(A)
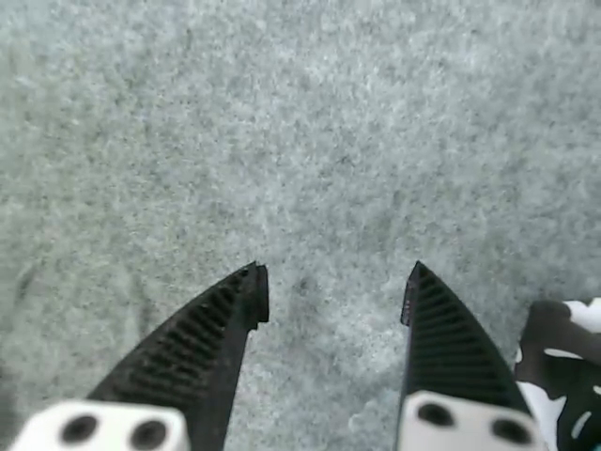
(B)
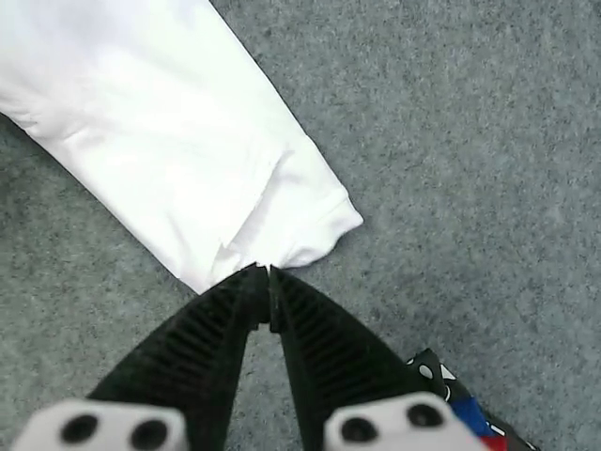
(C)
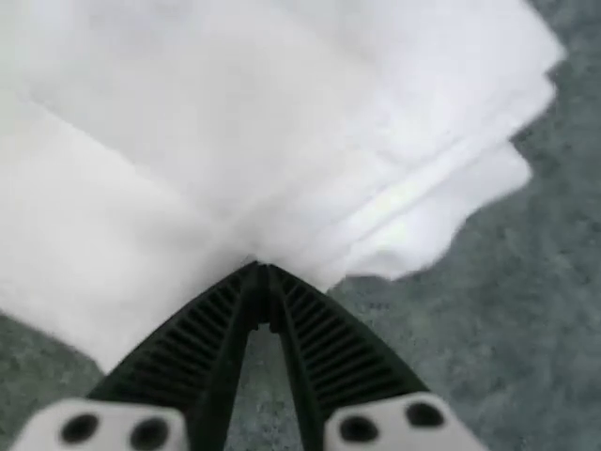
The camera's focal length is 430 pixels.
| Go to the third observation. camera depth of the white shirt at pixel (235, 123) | 4.9 inches. |
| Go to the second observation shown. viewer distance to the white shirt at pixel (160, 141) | 10.1 inches. |
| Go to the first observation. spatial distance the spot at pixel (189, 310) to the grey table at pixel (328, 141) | 2.5 inches. |
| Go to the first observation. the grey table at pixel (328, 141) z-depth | 5.1 inches. |
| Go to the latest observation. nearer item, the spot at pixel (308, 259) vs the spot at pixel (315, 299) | The spot at pixel (315, 299). |
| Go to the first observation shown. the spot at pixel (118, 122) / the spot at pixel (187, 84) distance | 1.0 inches. |
